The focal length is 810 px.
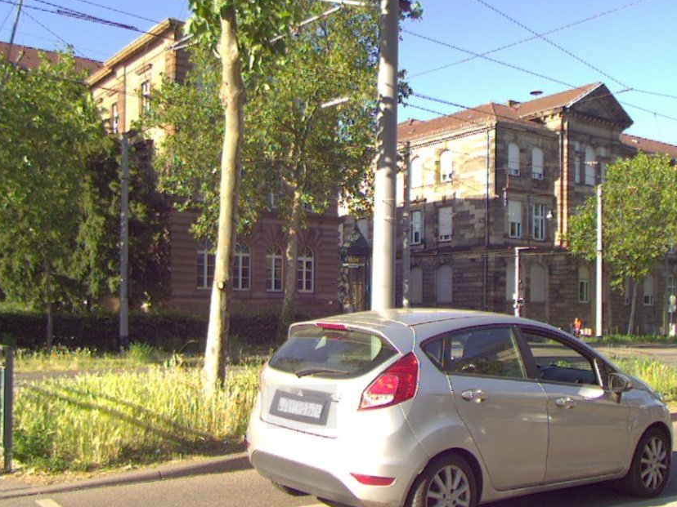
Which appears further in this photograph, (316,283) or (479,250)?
(479,250)

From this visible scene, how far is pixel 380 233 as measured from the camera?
1021 cm

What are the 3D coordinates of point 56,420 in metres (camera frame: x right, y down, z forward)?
(-2.76, 1.57, 7.69)

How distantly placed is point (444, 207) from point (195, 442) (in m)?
57.3

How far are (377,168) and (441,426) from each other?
5.68 metres

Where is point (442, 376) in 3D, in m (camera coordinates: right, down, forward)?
(0.67, 0.77, 5.20)

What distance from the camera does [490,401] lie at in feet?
17.5

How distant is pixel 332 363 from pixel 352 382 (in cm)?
17

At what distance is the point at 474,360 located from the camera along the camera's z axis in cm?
586

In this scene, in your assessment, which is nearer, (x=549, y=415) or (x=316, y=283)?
(x=549, y=415)

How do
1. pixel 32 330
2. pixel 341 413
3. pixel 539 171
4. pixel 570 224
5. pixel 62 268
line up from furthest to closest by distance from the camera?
pixel 539 171
pixel 570 224
pixel 62 268
pixel 32 330
pixel 341 413

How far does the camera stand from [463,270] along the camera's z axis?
61242 mm

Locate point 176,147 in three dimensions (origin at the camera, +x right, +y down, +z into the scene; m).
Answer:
(-7.06, -4.40, 34.90)

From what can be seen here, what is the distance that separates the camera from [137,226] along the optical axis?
131ft

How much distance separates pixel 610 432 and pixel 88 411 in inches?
174

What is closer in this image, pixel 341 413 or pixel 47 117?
pixel 341 413

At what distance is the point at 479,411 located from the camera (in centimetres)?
532

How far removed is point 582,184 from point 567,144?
3516 mm

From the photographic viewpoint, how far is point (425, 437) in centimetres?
487

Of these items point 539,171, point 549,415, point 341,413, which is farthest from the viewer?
point 539,171

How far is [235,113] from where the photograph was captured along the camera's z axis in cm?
862

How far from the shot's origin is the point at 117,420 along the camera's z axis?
7269mm

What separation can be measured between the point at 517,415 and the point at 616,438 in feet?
4.56
